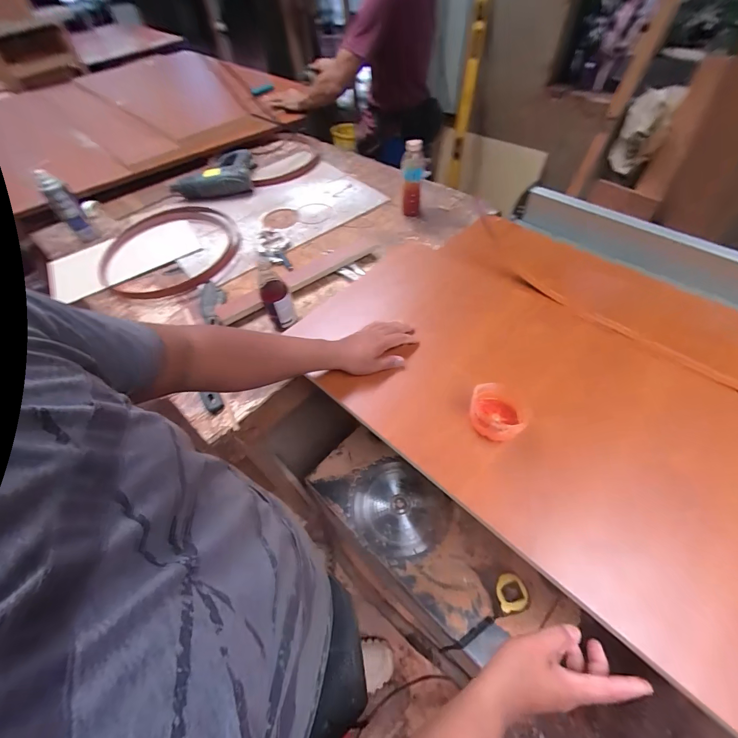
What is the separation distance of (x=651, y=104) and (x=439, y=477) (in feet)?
5.52

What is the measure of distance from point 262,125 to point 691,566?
159.1 centimetres

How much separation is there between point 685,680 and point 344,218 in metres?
1.09

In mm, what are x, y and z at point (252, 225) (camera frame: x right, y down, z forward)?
(-332, -409, 1017)

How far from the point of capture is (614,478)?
1.649 feet

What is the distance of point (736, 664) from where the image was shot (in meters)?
0.38

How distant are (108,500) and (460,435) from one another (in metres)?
0.45

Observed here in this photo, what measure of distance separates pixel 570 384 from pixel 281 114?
1.44 meters

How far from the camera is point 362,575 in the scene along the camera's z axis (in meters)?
1.25

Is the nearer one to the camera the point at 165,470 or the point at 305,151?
the point at 165,470

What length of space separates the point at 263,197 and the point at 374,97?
26.63 inches

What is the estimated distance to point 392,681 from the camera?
42.60 inches

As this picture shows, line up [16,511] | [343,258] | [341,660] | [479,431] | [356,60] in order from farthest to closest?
[356,60] > [343,258] > [479,431] > [341,660] > [16,511]

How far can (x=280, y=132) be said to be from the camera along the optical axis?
1284 mm

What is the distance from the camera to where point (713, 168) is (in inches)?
50.12

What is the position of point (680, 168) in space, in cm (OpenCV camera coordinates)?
(116.3, -74.8, 132.8)

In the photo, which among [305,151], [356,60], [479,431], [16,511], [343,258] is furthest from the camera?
[305,151]

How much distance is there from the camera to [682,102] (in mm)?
1243

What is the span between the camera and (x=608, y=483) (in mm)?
501

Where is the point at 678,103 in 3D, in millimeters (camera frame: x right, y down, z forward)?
(1095, -940, 1259)

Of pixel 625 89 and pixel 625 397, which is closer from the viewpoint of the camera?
pixel 625 397

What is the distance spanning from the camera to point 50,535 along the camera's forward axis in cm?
17.5

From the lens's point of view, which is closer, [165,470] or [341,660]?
[165,470]
